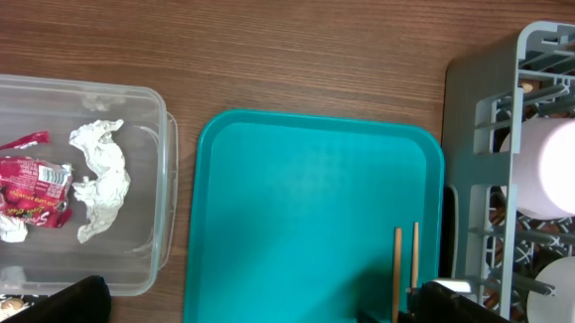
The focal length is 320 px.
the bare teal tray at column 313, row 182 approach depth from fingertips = 28.8 cm
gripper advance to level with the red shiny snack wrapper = 23.8 cm
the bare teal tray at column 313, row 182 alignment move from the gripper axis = 6.0 cm to the right, 10.7 cm down
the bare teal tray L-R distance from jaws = 6.0 cm to the right
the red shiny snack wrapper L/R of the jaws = Left
